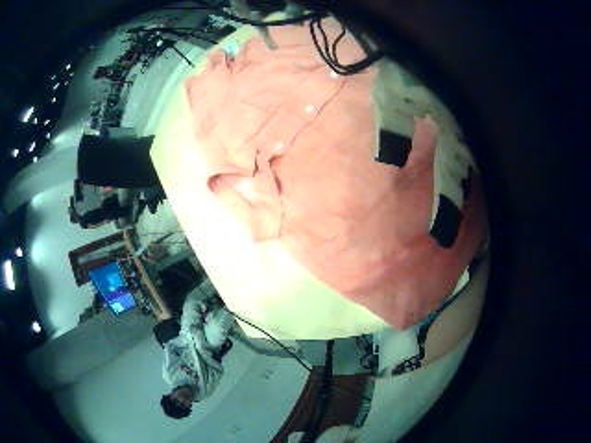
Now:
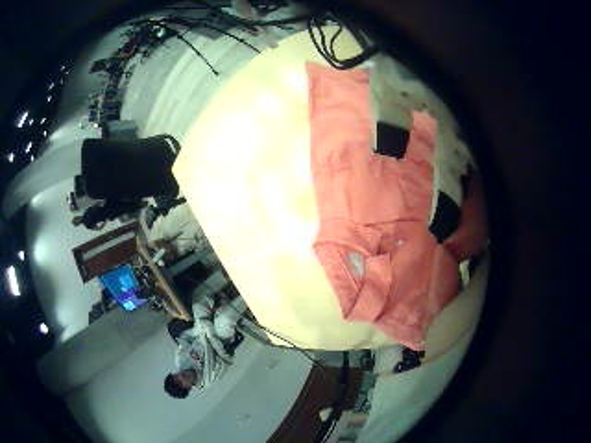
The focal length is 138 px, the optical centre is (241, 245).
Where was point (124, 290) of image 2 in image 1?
[112, 290]
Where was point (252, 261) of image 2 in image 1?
[208, 222]
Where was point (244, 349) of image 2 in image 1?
[236, 358]
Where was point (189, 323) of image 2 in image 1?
[175, 329]
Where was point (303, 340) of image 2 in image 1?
[277, 326]
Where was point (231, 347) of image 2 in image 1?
[220, 355]
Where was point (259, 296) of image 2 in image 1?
[220, 267]
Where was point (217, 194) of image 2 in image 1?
[178, 161]
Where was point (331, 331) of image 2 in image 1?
[308, 307]
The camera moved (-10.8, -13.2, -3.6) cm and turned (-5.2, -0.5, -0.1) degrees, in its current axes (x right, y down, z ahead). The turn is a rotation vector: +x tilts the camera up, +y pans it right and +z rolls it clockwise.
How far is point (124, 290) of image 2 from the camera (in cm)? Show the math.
Match in image 1: (112, 290)
Lens distortion: too large to triangulate
Depth by eye ≈ 126.3 cm
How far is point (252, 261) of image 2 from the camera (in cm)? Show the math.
Match in image 1: (208, 222)
Lens distortion: small
Corrected for the turn = (208, 222) rotated by (5.2, 0.5, 0.1) degrees = (209, 209)
Shift in y = 209 − 261 = -52 px
Pixels from centre = 209 − 245 = -36 px
Depth = (focal length × move down − pixels from centre × move ahead) ÷ shift = (138 × (-13.2) − (-36) × (-3.6)) ÷ (-52) = (-1821.6 − 129.6) ÷ (-52) = -1951.2 ÷ (-52) = 37.5 cm
